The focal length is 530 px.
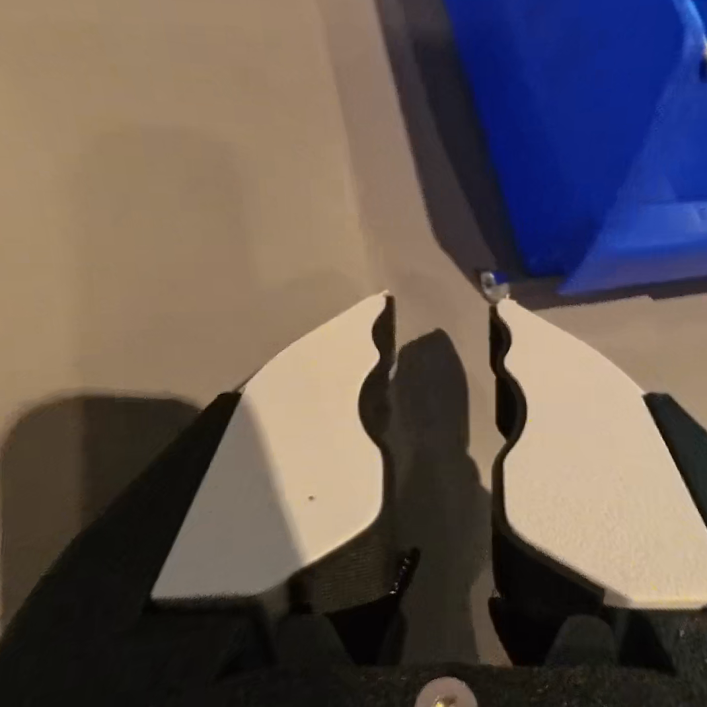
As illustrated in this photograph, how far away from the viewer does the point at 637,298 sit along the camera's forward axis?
185mm

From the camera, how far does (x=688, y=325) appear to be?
18.3 centimetres

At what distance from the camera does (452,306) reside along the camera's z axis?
0.581 ft

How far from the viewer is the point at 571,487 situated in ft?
0.23

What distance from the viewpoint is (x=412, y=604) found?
0.14 meters

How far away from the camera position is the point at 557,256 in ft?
0.51

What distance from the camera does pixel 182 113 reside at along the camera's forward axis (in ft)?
0.63

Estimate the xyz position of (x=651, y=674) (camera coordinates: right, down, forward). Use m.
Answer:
(0.029, 0.031, 0.047)

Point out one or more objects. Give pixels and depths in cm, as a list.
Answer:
- small silver nut (489, 279): 18.2 cm
- blue bin (532, 0): 14.4 cm

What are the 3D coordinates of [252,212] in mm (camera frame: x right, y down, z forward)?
(-30, -47, 182)

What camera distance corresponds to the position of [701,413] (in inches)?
6.76
